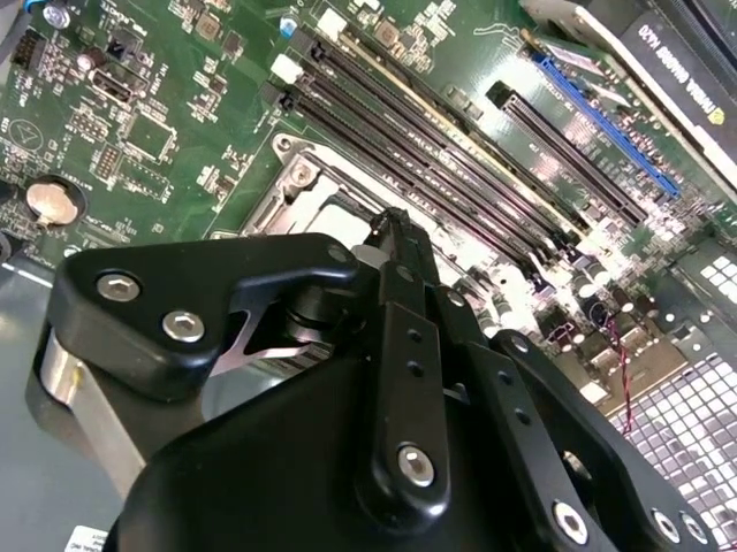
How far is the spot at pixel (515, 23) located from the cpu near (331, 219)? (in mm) That's roughly 103 mm.
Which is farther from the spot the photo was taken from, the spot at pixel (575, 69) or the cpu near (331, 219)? The cpu near (331, 219) is farther.
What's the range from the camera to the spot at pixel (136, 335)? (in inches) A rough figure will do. Roughly 3 in.
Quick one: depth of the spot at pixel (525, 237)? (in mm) That's 214 mm.
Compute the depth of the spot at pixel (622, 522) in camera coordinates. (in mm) I'd estimate 81 mm.
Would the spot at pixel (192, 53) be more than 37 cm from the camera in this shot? no
